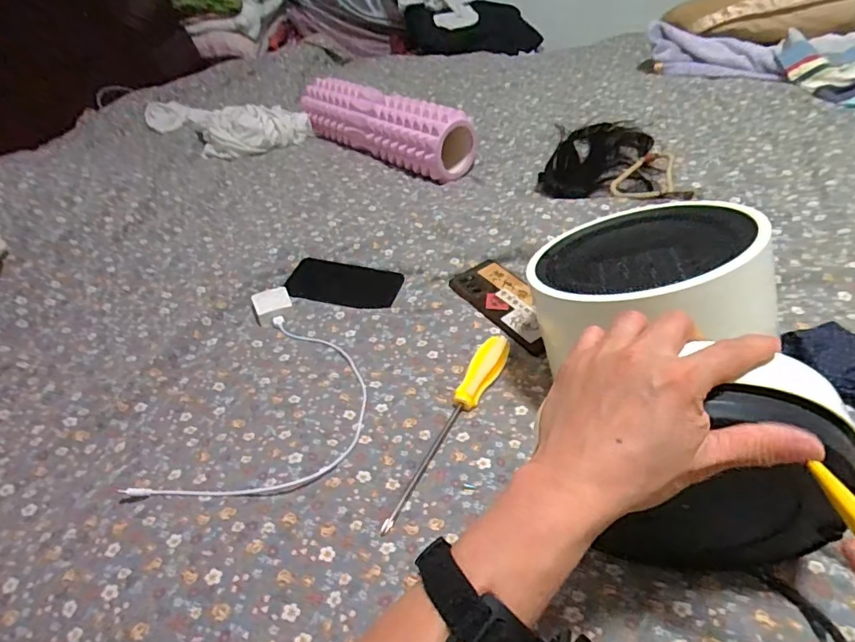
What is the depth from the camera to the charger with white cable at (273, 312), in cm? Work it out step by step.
Edge pixels: (283, 287), (138, 497)
Actual size parallel to the image plane ≈ 27.9 cm
Size in pixels = √((283 - 138)² + (497 - 287)²) = 255 px
Focal length ≈ 500 px
Depth = focal length × actual size / size in pixels = 500 × 27.9 / 255 = 54.7 cm
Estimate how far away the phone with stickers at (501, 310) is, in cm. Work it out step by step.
Edge pixels: (452, 276), (544, 353)
Actual size parallel to the image plane ≈ 14.6 cm
Size in pixels = √((544 - 452)² + (353 - 276)²) = 120 px
Depth = focal length × actual size / size in pixels = 500 × 14.6 / 120 = 60.8 cm
